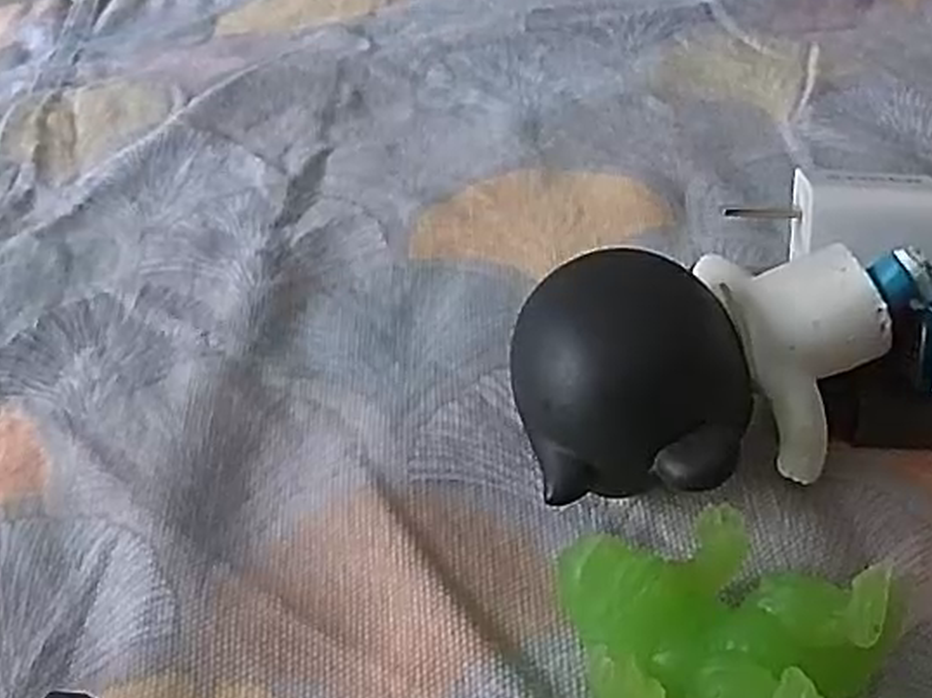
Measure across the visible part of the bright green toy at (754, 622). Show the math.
Physical size ≈ 4.5 cm
Edges: (568, 616), (896, 627)
Size in pixels = sqrt((896 - 568)^2 + (627 - 616)^2) = 328 px
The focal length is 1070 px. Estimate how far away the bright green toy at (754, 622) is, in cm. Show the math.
Distance = focal length * physical size / size in pixels = 1070 * 4.5 / 328 = 14.7 cm
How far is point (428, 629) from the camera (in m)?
0.159
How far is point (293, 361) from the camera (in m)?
0.203
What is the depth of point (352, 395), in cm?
19.5
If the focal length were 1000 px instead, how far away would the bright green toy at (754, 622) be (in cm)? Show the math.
Distance = focal length * physical size / size in pixels = 1000 * 4.5 / 328 = 13.7 cm
